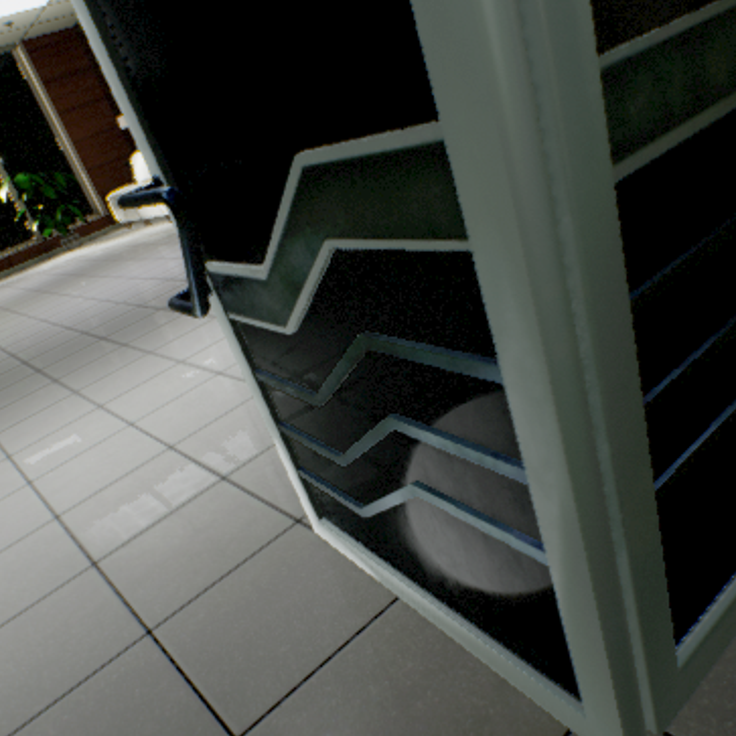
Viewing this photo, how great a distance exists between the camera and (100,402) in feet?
11.5

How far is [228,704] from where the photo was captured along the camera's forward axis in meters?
1.31

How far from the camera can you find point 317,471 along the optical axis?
1.53 meters

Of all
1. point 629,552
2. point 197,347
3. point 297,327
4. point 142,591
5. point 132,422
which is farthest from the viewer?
point 197,347

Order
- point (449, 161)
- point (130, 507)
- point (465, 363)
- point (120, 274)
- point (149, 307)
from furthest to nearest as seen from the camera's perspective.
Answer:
1. point (120, 274)
2. point (149, 307)
3. point (130, 507)
4. point (465, 363)
5. point (449, 161)

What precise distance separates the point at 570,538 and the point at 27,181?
12350mm

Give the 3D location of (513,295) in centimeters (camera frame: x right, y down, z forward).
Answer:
(14, -7, 65)

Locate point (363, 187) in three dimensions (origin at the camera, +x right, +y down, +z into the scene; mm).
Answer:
(-5, -205, 790)

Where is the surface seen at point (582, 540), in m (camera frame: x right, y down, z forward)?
(0.25, 0.21, 0.75)

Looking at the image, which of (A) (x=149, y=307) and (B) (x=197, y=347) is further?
(A) (x=149, y=307)

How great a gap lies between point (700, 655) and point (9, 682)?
1639 millimetres

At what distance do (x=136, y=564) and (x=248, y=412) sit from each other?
91 cm

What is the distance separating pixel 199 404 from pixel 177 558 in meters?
1.19

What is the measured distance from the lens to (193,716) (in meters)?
1.31

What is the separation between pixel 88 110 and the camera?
494 inches

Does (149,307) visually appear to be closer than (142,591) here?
No

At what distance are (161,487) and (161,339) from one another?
2110mm

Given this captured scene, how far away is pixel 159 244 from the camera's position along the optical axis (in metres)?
8.74

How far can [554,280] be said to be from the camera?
2.07 ft

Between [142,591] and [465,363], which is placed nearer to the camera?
[465,363]

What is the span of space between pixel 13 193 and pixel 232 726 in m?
12.9

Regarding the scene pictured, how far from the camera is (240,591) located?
5.42 feet

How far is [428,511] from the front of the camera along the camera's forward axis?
1117 mm
